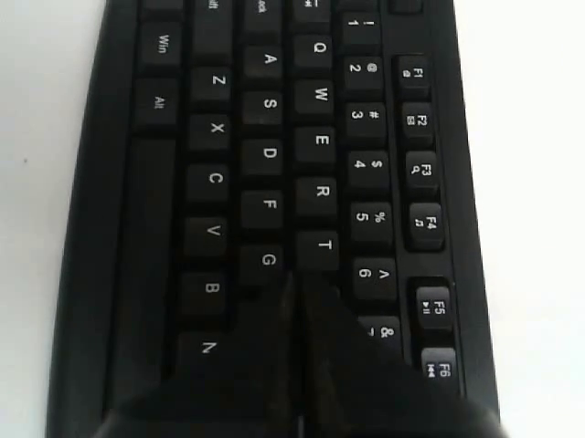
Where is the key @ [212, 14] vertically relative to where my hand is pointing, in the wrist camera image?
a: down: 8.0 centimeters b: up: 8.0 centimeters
b
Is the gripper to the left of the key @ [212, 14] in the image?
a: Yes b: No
b
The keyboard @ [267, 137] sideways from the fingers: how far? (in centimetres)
Left: 1.0 centimeters
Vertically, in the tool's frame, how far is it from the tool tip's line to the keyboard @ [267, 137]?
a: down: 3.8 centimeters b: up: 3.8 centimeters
b
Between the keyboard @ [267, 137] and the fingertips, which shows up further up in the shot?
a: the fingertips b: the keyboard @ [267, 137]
b
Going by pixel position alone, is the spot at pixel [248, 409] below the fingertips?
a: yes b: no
a
